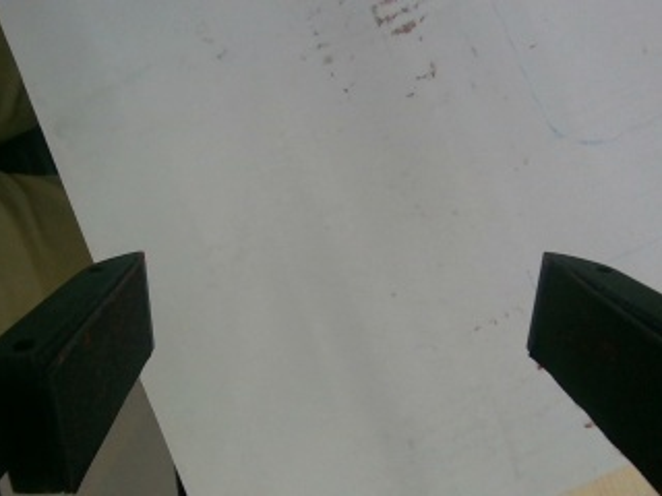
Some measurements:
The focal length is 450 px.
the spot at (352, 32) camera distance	0.291 m
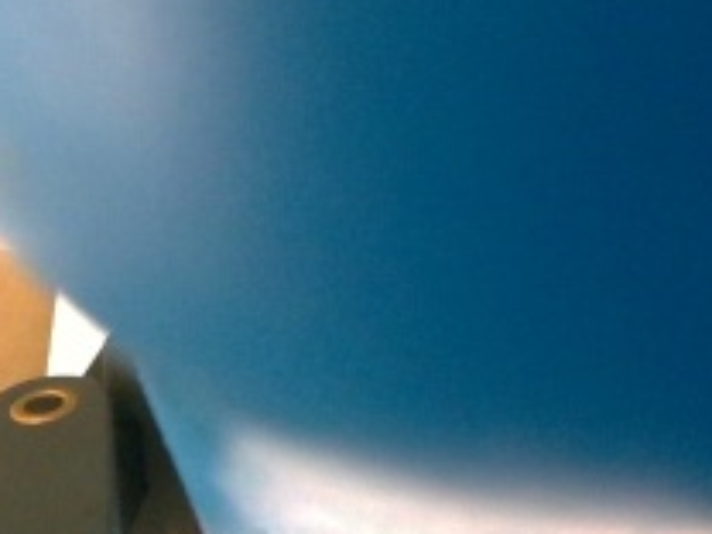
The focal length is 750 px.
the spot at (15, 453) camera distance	0.070 m
